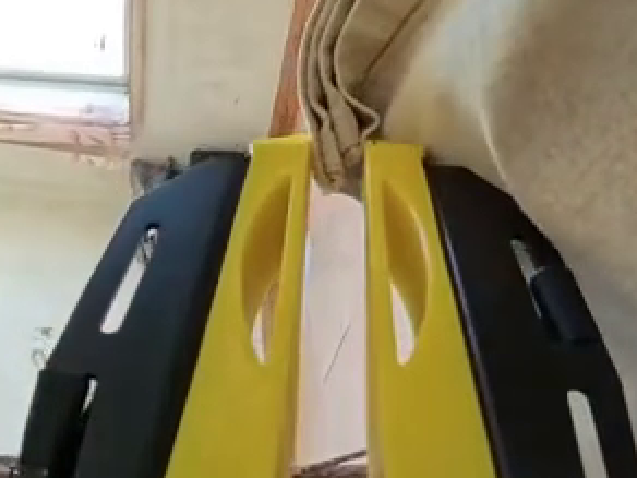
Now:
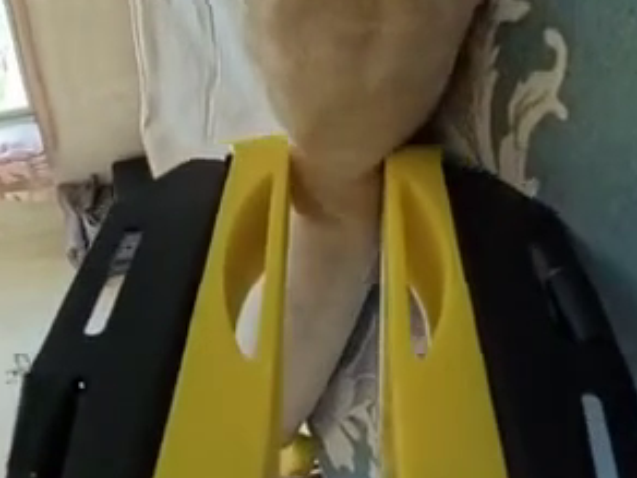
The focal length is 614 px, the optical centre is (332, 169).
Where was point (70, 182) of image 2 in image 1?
[146, 160]
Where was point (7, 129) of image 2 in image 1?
[97, 93]
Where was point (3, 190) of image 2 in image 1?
[78, 151]
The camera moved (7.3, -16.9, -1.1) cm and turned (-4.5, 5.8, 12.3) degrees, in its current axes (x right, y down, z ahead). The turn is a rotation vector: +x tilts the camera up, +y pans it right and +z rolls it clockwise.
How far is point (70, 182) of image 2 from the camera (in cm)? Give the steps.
Same point in image 1: (146, 160)
Lens distortion: too large to triangulate
Estimated depth ≈ 419.6 cm
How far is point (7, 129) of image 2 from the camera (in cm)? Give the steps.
Same point in image 1: (97, 93)
Lens distortion: too large to triangulate
Estimated depth ≈ 386.8 cm
